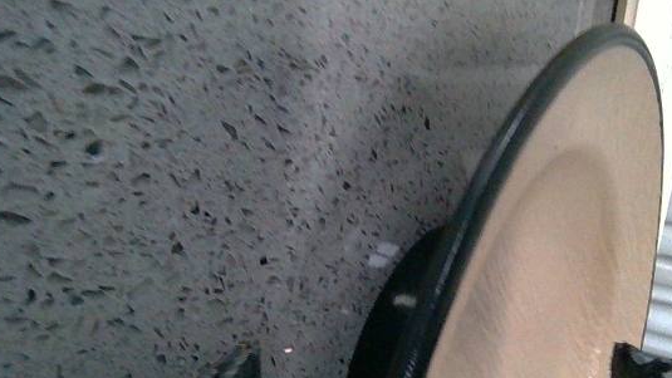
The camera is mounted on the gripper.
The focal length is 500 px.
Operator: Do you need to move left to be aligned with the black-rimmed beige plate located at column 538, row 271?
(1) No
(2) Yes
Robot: 1
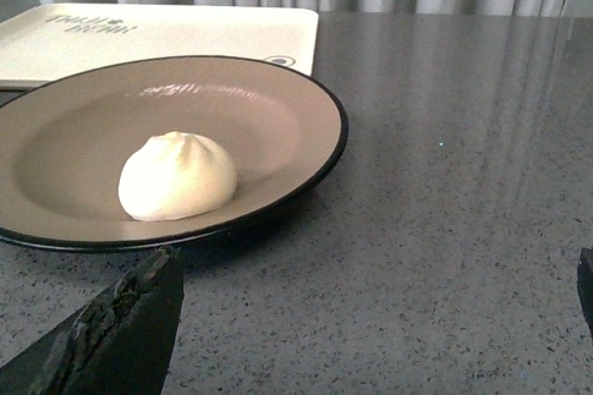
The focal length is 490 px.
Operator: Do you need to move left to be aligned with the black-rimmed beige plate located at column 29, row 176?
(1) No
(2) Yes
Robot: 2
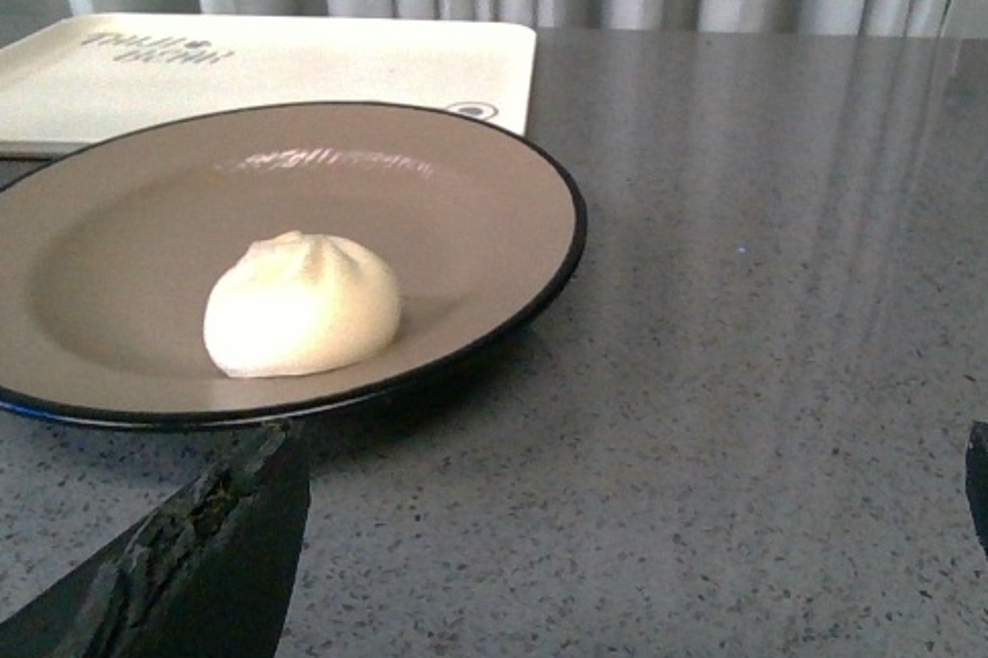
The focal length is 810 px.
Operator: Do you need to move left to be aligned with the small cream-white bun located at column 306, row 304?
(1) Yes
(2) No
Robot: 1
